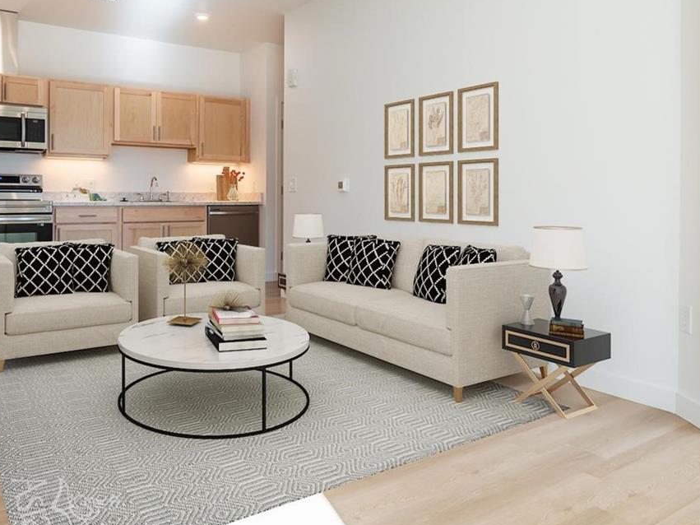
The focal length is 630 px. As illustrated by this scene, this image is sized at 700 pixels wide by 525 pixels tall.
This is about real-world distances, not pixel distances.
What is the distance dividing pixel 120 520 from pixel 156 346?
106 cm

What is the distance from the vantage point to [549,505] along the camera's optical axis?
2.35m

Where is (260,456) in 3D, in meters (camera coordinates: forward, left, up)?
(2.77, 0.38, -0.81)

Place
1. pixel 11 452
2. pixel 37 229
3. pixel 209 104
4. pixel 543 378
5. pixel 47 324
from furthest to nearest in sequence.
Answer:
pixel 209 104, pixel 37 229, pixel 47 324, pixel 543 378, pixel 11 452

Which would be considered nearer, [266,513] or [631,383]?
[266,513]

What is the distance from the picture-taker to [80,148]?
22.7 ft

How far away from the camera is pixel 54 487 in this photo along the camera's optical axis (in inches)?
98.1

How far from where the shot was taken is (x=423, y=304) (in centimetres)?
403

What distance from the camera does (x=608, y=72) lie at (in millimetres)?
3445

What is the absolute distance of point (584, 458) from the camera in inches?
108

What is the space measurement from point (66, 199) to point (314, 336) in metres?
3.99

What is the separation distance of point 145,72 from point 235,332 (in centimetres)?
555

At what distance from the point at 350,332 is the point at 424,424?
3.88 ft

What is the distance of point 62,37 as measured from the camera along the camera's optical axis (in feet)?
23.0

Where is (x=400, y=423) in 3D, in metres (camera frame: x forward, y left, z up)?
(3.16, -0.25, -0.78)

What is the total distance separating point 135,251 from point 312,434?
2693mm

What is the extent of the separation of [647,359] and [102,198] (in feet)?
20.0

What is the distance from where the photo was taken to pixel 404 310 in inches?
151

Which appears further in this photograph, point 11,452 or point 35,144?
point 35,144

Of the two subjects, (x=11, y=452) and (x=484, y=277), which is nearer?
(x=11, y=452)

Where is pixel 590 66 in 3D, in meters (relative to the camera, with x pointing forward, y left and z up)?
(3.54, -1.41, 1.15)

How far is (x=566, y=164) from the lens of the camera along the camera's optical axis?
12.3 feet

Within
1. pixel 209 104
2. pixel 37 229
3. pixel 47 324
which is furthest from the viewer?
pixel 209 104
